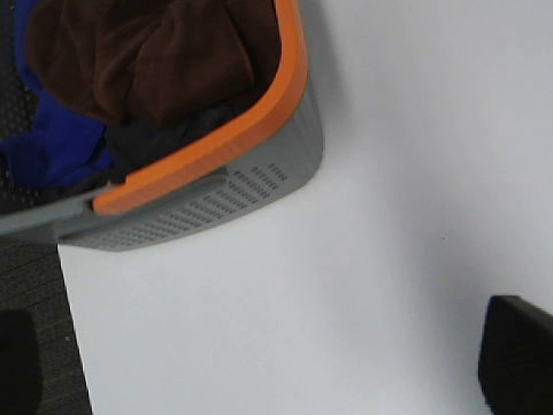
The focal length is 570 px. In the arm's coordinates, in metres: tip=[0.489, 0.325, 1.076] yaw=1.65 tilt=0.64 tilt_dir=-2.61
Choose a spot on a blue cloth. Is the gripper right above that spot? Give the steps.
Blue cloth: pixel (51, 156)
Going straight down, the gripper lands at: (379, 321)
Gap right in the image ≈ -0.258 m
Gap up in the image ≈ 0.129 m
Image right, in the arm's axes = (cos(yaw), sin(yaw)) = (cos(1.65), sin(1.65)) = (-0.079, 0.997)
Image up, in the arm's axes = (-sin(yaw), cos(yaw)) = (-0.997, -0.079)
Move = gap right × image right + gap up × image up = -0.258 × (-0.079, 0.997) + 0.129 × (-0.997, -0.079) = (-0.108, -0.267) m
Goal = tip + move = (0.489, 0.325) + (-0.108, -0.267) = (0.381, 0.058) m
Distance to move = √((-0.108)² + (-0.267)²) = 0.288 m
Lined up (within 0.02 m)? 0.288 ≥ 0.02, so no
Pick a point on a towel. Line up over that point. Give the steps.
Towel: pixel (155, 41)
Going straight down, the gripper lands at: (379, 321)
Gap right in the image ≈ -0.149 m
Gap up in the image ≈ 0.200 m
Image right, in the arm's axes = (cos(yaw), sin(yaw)) = (cos(1.65), sin(1.65)) = (-0.079, 0.997)
Image up, in the arm's axes = (-sin(yaw), cos(yaw)) = (-0.997, -0.079)
Move = gap right × image right + gap up × image up = -0.149 × (-0.079, 0.997) + 0.200 × (-0.997, -0.079) = (-0.188, -0.164) m
Goal = tip + move = (0.489, 0.325) + (-0.188, -0.164) = (0.301, 0.161) m
Distance to move = √((-0.188)² + (-0.164)²) = 0.249 m
Lined up to begin with (within 0.02 m)? 0.249 ≥ 0.02, so no
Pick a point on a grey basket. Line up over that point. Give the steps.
Grey basket: pixel (289, 76)
Going straight down, the gripper lands at: (379, 321)
Gap right in the image ≈ -0.028 m
Gap up in the image ≈ 0.127 m
Image right, in the arm's axes = (cos(yaw), sin(yaw)) = (cos(1.65), sin(1.65)) = (-0.079, 0.997)
Image up, in the arm's axes = (-sin(yaw), cos(yaw)) = (-0.997, -0.079)
Move = gap right × image right + gap up × image up = -0.028 × (-0.079, 0.997) + 0.127 × (-0.997, -0.079) = (-0.124, -0.038) m
Goal = tip + move = (0.489, 0.325) + (-0.124, -0.038) = (0.365, 0.287) m
Distance to move = √((-0.124)² + (-0.038)²) = 0.130 m
Lined up to begin with (within 0.02 m)? 0.130 ≥ 0.02, so no
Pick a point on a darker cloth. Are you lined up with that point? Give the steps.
Darker cloth: pixel (175, 130)
Going straight down, the gripper lands at: (379, 321)
Gap right in the image ≈ -0.142 m
Gap up in the image ≈ 0.141 m
Image right, in the arm's axes = (cos(yaw), sin(yaw)) = (cos(1.65), sin(1.65)) = (-0.079, 0.997)
Image up, in the arm's axes = (-sin(yaw), cos(yaw)) = (-0.997, -0.079)
Move = gap right × image right + gap up × image up = -0.142 × (-0.079, 0.997) + 0.141 × (-0.997, -0.079) = (-0.129, -0.153) m
Goal = tip + move = (0.489, 0.325) + (-0.129, -0.153) = (0.360, 0.172) m
Distance to move = √((-0.129)² + (-0.153)²) = 0.200 m
Lined up (within 0.02 m)? 0.200 ≥ 0.02, so no
